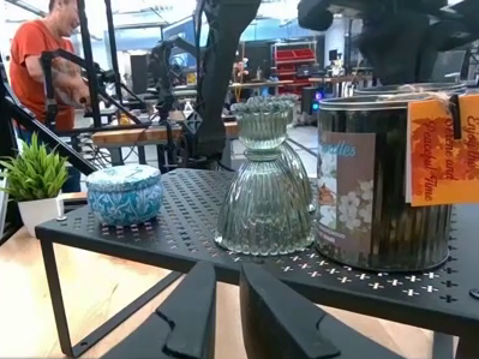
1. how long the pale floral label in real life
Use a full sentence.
Along its longest axis, the pale floral label measures 6.8 cm.
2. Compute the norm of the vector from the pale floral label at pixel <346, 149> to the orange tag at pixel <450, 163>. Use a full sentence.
distance from the pale floral label at pixel <346, 149> to the orange tag at pixel <450, 163> is roughly 4.7 cm
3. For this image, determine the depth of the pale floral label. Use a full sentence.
As far as I can tell, the pale floral label is 20.1 cm from the camera.
